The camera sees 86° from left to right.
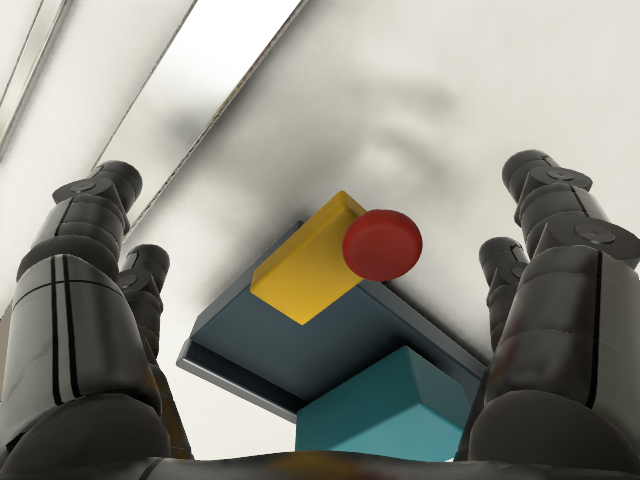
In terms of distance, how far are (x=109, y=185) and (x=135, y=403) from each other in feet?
0.255

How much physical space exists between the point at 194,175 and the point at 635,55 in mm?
214

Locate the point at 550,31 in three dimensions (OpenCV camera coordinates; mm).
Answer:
(99, -89, 146)

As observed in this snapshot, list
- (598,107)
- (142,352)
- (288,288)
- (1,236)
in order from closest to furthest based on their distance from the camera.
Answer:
(142,352) < (288,288) < (598,107) < (1,236)

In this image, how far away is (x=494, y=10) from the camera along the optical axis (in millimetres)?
142

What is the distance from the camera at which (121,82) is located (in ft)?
0.514

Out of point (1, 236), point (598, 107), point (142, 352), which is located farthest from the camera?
point (1, 236)

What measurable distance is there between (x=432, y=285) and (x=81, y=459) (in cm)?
21.2

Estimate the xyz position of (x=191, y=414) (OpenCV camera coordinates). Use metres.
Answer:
(-0.116, 0.158, 0.309)

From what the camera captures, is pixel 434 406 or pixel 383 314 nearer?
pixel 434 406

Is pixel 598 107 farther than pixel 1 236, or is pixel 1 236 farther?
pixel 1 236

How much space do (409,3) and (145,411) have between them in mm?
165

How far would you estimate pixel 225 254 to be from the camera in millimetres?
210

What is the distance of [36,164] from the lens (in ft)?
0.585

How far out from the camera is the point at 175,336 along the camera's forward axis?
0.825 ft

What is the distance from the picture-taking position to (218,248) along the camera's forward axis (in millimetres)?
208

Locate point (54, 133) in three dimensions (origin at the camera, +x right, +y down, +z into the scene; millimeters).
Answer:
(-132, -53, 170)

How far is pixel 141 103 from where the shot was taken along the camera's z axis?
14.3 cm

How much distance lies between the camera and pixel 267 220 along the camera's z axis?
197 mm

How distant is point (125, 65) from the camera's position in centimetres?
15.3

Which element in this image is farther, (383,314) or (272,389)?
(272,389)

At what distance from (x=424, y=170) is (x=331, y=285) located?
3.42 inches

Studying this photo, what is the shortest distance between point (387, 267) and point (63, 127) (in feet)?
0.563
